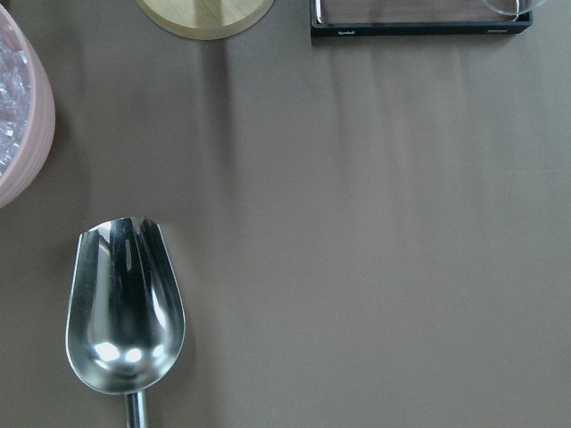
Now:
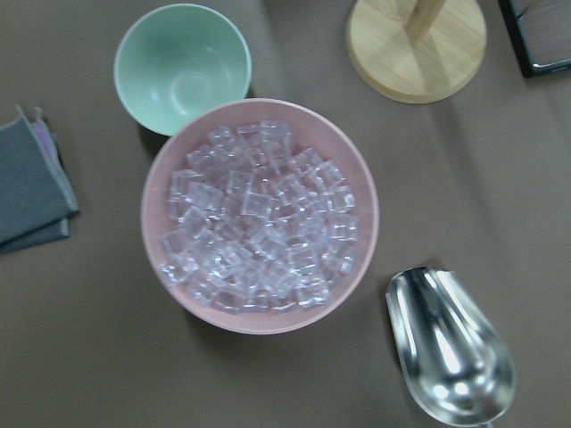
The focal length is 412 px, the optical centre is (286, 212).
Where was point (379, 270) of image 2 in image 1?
[97, 213]
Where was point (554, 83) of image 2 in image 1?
[343, 48]
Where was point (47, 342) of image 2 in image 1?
out of view
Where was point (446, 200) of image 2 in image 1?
[194, 150]
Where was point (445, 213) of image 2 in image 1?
[189, 165]
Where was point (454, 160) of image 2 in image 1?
[213, 108]
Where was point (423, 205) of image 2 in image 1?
[166, 151]
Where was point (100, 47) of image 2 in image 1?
out of view
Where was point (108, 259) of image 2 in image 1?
out of view
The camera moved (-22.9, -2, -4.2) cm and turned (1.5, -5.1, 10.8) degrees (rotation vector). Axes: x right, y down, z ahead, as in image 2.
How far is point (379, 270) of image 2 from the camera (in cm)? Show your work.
In image 1: (97, 213)
Lens distortion: small
With the camera's turn undone = (97, 213) rotated by (-1.5, 5.1, -10.8) degrees = (144, 254)
Parallax in x = 144 - 379 = -235 px
Pixels from centre = 144 - 286 = -142 px
Depth = (focal length × move right - pixels from centre × move ahead) / parallax = (412 × (-22.9) - (-142) × (-4.2)) / (-235) = (-9434.8 - 596.4) / (-235) = -10031.2 / (-235) = 42.7 cm
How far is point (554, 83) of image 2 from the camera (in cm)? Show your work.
In image 1: (343, 48)
Lens distortion: small
With the camera's turn undone = (343, 48) rotated by (-1.5, 5.1, -10.8) degrees = (349, 47)
Parallax in x = 349 - 554 = -205 px
Pixels from centre = 349 - 286 = 63 px
Depth = (focal length × move right - pixels from centre × move ahead) / parallax = (412 × (-22.9) - 63 × (-4.2)) / (-205) = (-9434.8 - (-264.6)) / (-205) = -9170.2 / (-205) = 44.7 cm
